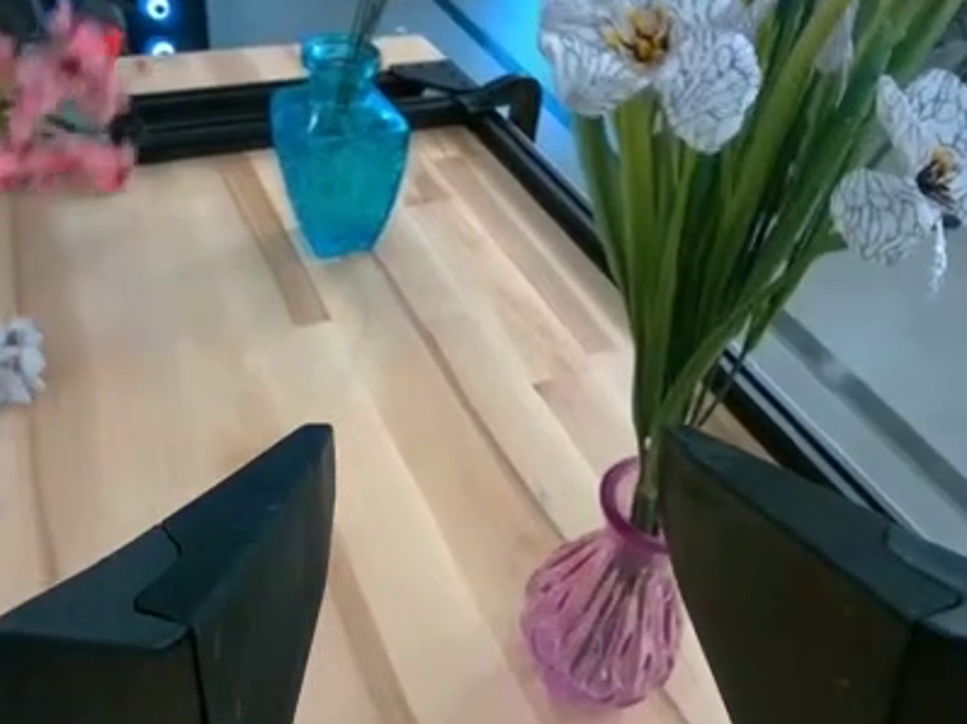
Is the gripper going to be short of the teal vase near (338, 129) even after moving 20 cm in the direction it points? Yes
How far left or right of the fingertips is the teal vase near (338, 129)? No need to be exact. Left 0.07 m
